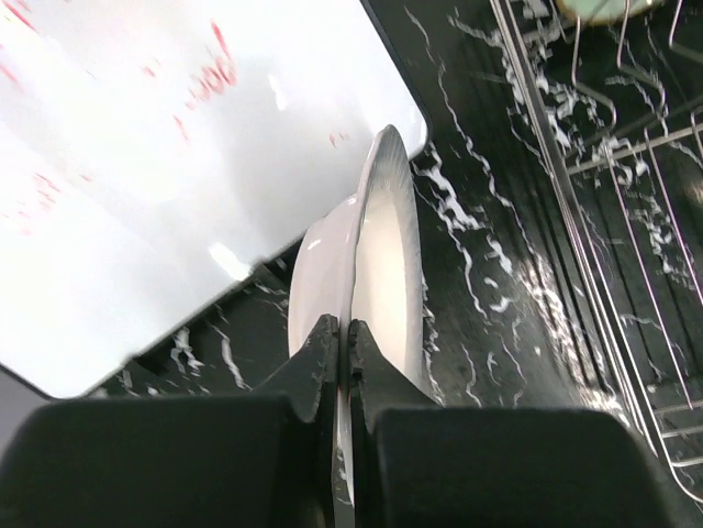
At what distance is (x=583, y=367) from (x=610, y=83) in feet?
0.759

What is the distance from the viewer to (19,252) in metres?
0.325

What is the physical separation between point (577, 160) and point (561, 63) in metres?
0.080

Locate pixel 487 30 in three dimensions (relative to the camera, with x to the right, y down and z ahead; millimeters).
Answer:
(113, -200, 358)

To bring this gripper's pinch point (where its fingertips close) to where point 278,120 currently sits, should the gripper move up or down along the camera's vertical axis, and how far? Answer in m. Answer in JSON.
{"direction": "up", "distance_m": 0.131}

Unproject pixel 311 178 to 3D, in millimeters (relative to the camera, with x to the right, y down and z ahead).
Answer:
(-34, -73, 349)

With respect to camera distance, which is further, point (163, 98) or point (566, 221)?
point (566, 221)

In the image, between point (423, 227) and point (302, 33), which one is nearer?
point (302, 33)

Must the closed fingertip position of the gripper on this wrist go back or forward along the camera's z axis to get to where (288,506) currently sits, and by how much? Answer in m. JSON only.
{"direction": "back", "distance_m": 0.110}

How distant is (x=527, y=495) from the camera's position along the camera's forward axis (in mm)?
30

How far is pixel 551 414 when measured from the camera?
0.034 metres

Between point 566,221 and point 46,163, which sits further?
point 566,221

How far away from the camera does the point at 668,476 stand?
0.336 meters

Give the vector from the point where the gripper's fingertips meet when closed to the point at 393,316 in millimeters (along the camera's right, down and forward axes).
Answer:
(21, 3, 53)

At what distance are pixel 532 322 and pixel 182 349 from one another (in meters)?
0.328

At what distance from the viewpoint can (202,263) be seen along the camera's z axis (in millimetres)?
359

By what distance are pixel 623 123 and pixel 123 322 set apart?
1.461ft

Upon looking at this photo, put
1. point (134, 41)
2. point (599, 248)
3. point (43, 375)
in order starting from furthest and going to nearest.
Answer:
point (43, 375)
point (599, 248)
point (134, 41)

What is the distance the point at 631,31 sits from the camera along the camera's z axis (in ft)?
1.102

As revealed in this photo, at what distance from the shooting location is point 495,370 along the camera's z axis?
36.4cm

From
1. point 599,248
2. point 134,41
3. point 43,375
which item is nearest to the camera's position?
point 134,41

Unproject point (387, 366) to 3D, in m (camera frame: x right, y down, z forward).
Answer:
(0.008, 0.022, 0.096)

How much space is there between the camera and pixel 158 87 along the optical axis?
299 mm

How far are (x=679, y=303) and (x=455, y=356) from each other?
0.180m

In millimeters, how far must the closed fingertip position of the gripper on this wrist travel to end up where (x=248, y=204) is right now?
225

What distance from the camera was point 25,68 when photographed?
27.9cm

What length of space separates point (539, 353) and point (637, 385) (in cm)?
7.9
